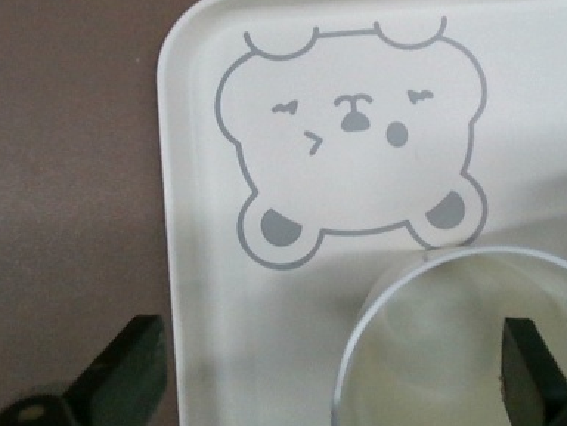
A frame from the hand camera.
**Question:** Which gripper-frame move puts the fingers right at the tray at (353, 124)?
**Answer:** Right 0.004 m, up 0.060 m, forward 0.060 m

**Question:** Distance of the lettering cup at (418, 413) from the gripper fingertips?
**Answer:** 0.062 m

